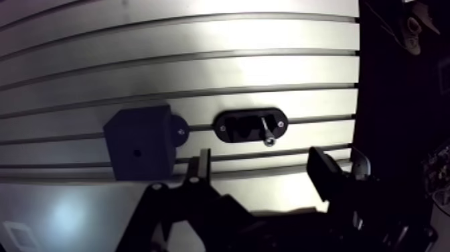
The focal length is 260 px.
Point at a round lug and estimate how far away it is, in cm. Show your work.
Position in the image: (179, 129)
Edges: (180, 116), (180, 146)
Apparent span = 146 − 116 = 30 px
Actual span ≈ 4.2 cm
Depth = focal length × actual span ÷ apparent span = 260 × 4.2 ÷ 30 = 36.4 cm
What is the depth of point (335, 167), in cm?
14.0
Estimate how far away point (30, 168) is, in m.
0.38
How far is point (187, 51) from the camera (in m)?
0.33
